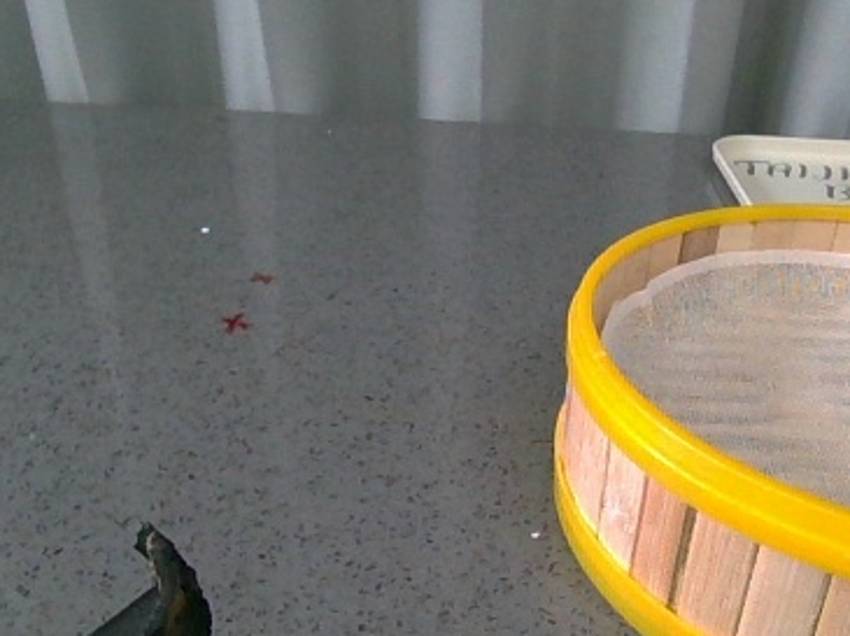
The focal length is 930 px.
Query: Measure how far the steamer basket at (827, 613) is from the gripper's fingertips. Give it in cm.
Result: approximately 13.6 cm
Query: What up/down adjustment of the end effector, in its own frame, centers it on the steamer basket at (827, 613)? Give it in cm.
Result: 8.1 cm down
